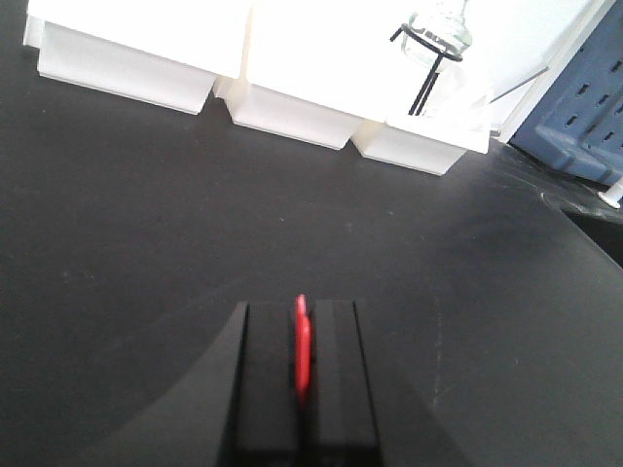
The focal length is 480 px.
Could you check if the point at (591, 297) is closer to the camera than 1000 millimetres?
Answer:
Yep.
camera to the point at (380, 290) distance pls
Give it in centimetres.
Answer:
Roughly 35.4 centimetres.
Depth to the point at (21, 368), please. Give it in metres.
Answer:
Roughly 0.199 metres.
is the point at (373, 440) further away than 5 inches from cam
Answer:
Nope.
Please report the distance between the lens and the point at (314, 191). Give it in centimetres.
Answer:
Roughly 42.7 centimetres.
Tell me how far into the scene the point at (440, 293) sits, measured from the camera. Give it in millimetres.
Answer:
Roughly 387 millimetres.
